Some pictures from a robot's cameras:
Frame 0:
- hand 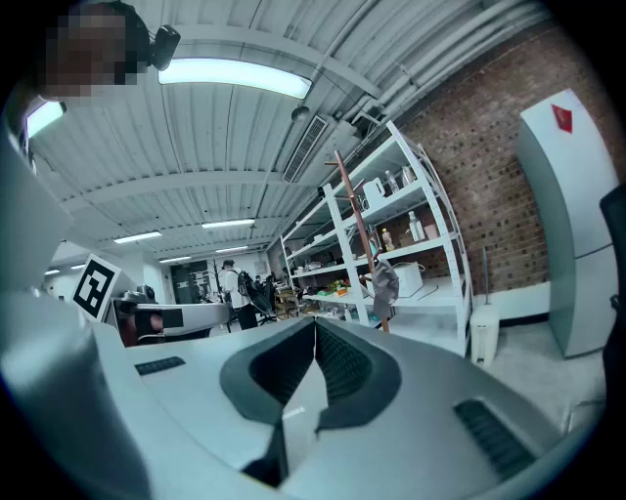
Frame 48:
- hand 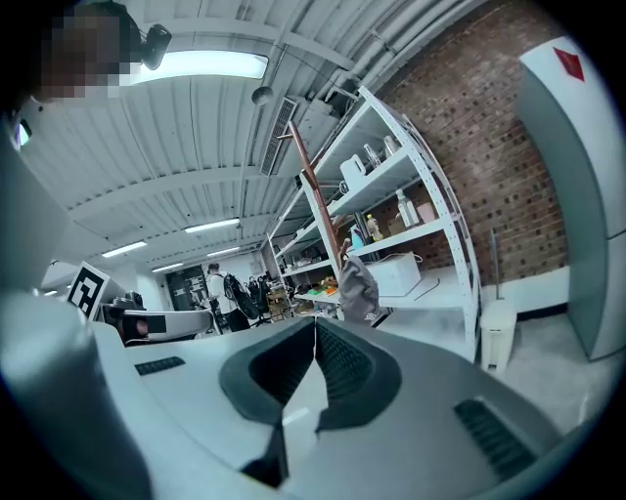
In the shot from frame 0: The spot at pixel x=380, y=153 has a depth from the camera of 1.04m.
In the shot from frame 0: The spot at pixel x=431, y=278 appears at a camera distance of 1.31m.
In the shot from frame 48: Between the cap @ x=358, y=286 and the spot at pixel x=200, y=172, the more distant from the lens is the spot at pixel x=200, y=172.
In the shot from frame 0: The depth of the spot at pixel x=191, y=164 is 1.65m.
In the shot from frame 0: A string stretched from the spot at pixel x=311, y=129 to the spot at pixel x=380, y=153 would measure 1.01m.
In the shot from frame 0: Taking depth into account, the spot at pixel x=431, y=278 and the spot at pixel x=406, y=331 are 0.62m apart.
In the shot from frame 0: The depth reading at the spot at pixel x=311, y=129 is 1.53m.
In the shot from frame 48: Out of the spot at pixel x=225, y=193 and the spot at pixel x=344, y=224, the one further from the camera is the spot at pixel x=225, y=193.
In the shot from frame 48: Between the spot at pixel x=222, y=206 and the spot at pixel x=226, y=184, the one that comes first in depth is the spot at pixel x=226, y=184.
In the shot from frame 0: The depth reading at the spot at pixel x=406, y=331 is 1.25m.
